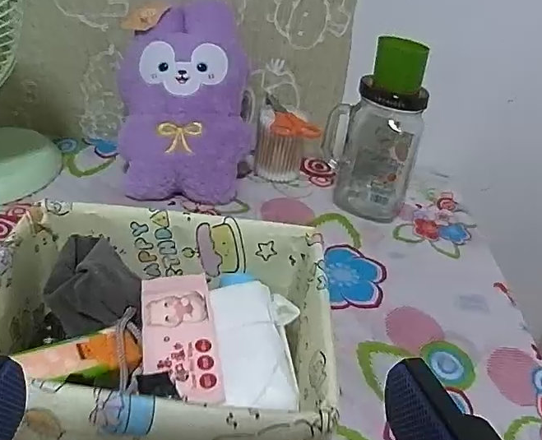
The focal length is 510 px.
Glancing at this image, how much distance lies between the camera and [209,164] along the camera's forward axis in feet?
1.65

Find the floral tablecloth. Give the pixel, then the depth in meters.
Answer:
(414, 321), 0.415 meters

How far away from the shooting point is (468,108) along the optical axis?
62.2 cm

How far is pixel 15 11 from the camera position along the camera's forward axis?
364mm

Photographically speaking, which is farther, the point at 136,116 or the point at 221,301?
the point at 136,116

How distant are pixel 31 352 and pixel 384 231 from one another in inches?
15.08

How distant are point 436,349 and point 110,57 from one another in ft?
1.59

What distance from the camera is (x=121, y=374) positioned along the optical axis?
252mm

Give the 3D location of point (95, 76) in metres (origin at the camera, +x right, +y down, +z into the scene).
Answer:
(-0.214, -0.181, 0.586)

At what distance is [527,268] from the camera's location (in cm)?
76.9

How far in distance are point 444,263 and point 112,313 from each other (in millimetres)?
342

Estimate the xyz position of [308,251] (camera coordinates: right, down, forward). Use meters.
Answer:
(0.025, 0.020, 0.329)

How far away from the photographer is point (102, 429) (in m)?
0.20

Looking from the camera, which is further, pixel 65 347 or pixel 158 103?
pixel 158 103

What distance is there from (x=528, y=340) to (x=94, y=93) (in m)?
0.56

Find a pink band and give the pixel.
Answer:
(178, 341)

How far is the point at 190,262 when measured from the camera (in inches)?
13.43

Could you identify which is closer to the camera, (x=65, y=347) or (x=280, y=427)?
(x=280, y=427)

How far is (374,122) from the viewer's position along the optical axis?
0.49m
